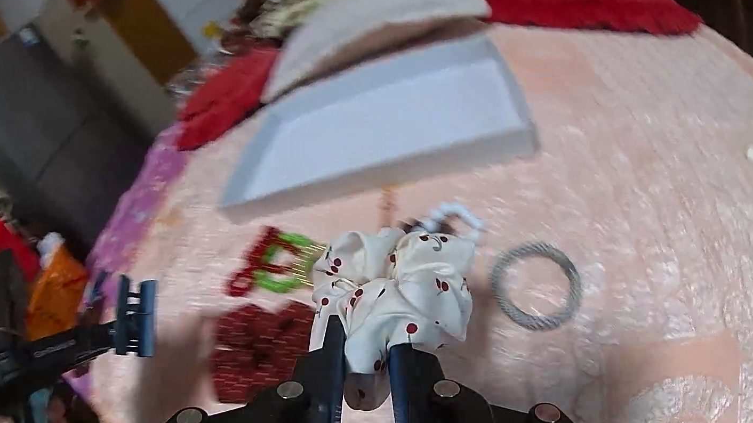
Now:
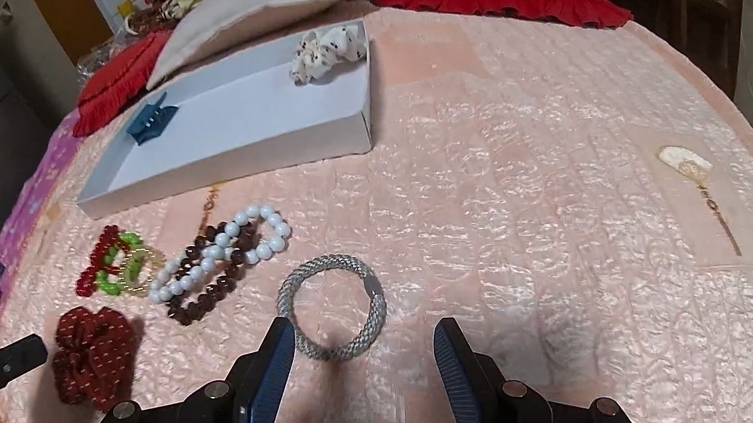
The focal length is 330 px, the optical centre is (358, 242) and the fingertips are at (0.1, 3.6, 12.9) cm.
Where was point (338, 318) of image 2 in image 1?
[543, 295]
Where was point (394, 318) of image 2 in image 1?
[588, 292]
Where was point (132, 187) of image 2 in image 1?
[284, 192]
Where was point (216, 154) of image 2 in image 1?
[383, 159]
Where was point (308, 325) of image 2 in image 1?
[521, 303]
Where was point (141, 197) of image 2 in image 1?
[294, 200]
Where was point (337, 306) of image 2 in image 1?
[540, 285]
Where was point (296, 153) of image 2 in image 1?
[466, 159]
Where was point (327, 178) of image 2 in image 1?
[505, 181]
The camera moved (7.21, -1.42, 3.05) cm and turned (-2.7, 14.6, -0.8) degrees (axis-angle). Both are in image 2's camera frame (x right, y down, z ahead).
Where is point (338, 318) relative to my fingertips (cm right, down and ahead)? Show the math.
Same point in image 1: (543, 295)
Lens distortion: too large to triangulate
Depth ≈ 16.3 cm
Right of the camera = (x − centre x) × depth / focal length = (338 − 358) × 16.3 / 330 = -1.0 cm
Down from the camera = (y − centre y) × depth / focal length = (318 − 242) × 16.3 / 330 = 3.8 cm
Offset = (right, down, depth) − fingertips = (-1.0, 3.8, 16.3) − (0.1, 3.6, 12.9) = (-1.1, 0.2, 3.4) cm
Between the fingers? no
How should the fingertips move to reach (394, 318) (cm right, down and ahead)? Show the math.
Same point in image 1: (588, 292)
Lens distortion: too large to triangulate
Depth ≈ 15.6 cm
Right of the camera = (x − centre x) × depth / focal length = (394 − 358) × 15.6 / 330 = 1.7 cm
Down from the camera = (y − centre y) × depth / focal length = (318 − 242) × 15.6 / 330 = 3.6 cm
Offset = (right, down, depth) − fingertips = (1.7, 3.6, 15.6) − (0.1, 3.6, 12.9) = (1.6, 0.0, 2.7) cm
Between the fingers? no
